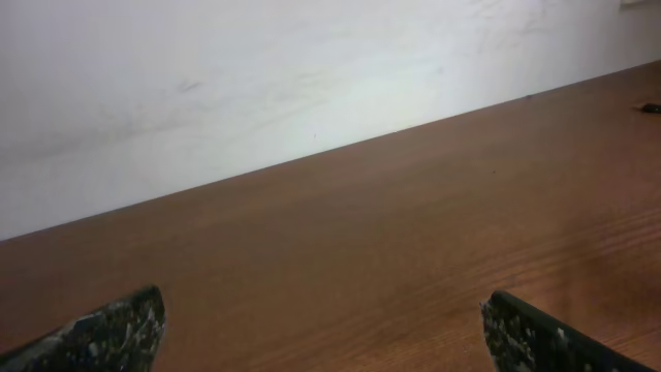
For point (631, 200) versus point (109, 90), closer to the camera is point (631, 200).
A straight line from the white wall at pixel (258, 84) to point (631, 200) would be 53.2 centimetres long.
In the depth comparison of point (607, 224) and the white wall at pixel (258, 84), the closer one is point (607, 224).
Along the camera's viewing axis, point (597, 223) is 35.1 centimetres out.
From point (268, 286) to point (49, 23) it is 47.2 centimetres.
